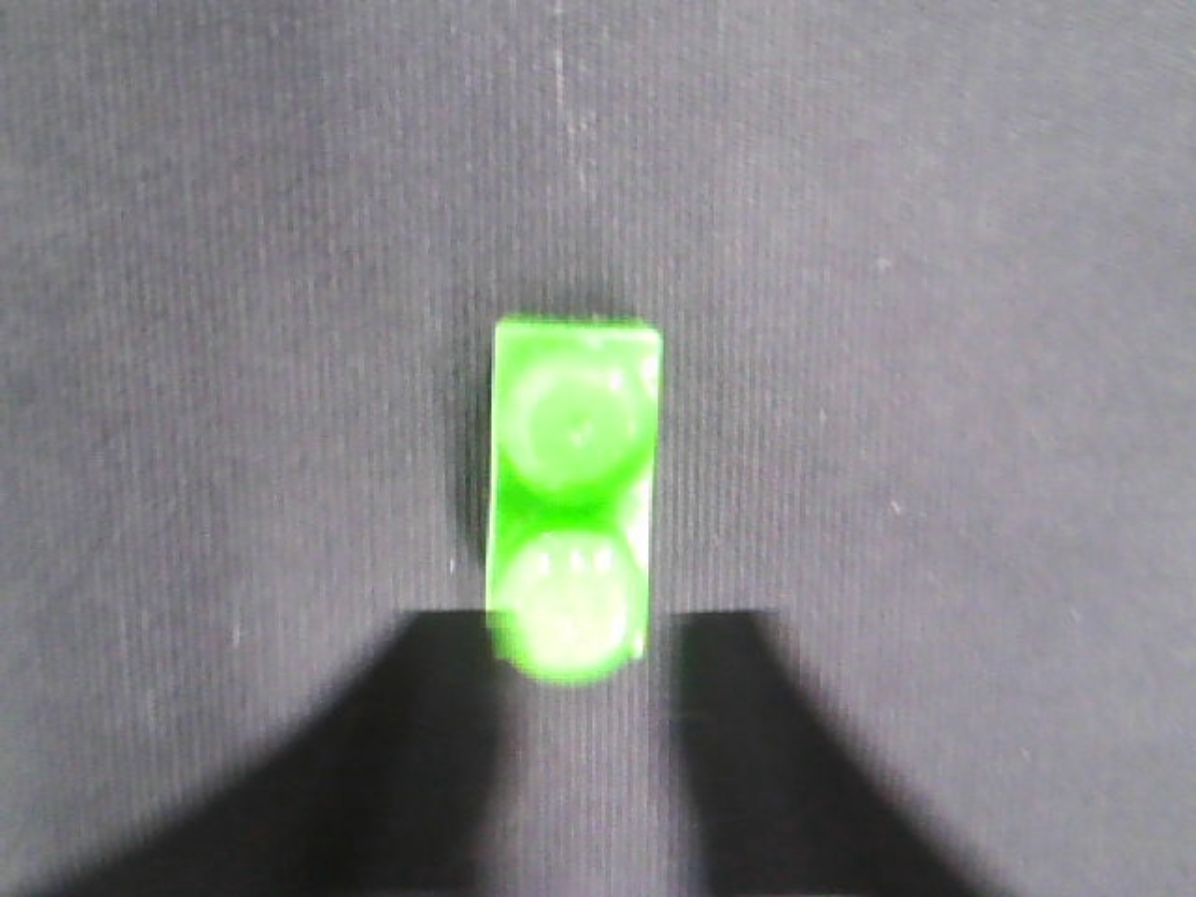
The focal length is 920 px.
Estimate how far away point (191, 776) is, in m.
0.214
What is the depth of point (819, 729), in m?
0.082
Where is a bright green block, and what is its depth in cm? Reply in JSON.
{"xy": [574, 397], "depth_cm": 15.2}
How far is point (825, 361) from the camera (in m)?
0.202
